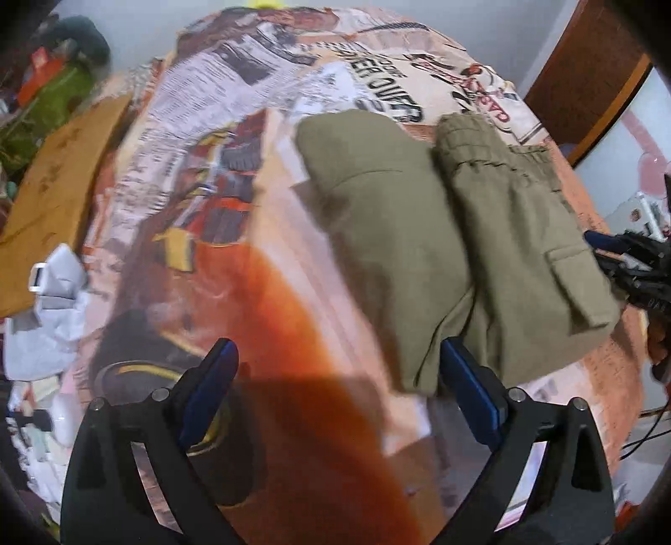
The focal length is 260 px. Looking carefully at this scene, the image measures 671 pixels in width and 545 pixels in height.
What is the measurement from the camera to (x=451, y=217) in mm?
139

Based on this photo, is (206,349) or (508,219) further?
(206,349)

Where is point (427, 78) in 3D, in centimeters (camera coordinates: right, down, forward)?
(14.2, -30.2, 30.4)

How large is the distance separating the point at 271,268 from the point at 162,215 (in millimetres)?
132

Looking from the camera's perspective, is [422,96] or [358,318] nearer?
[358,318]

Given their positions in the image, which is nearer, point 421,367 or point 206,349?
point 421,367

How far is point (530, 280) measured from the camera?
11.4cm

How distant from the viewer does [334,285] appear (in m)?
0.159

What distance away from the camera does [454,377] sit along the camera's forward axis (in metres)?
0.091

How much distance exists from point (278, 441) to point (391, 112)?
1.102 feet

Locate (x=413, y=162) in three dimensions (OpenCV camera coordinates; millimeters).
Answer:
(49, -69, 152)

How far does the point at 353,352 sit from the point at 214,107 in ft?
1.341

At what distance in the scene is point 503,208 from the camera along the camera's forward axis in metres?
0.130

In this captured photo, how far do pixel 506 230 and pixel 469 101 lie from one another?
1.077 feet

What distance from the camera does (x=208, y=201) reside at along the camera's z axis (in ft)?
0.760

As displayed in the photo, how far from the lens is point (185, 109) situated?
0.300 m

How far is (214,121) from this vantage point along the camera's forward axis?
313 mm

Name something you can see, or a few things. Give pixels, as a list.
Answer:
- flap pocket (583, 285)
